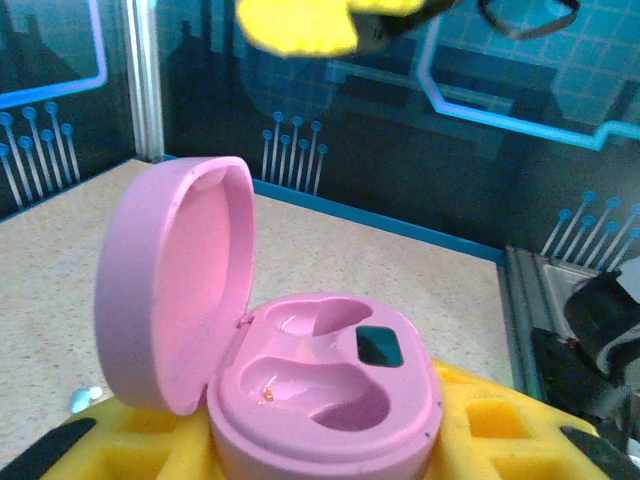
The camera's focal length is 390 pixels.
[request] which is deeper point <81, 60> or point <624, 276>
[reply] It would be point <81, 60>.
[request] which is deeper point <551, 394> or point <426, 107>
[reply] It would be point <426, 107>.
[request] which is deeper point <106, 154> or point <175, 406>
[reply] It would be point <106, 154>.
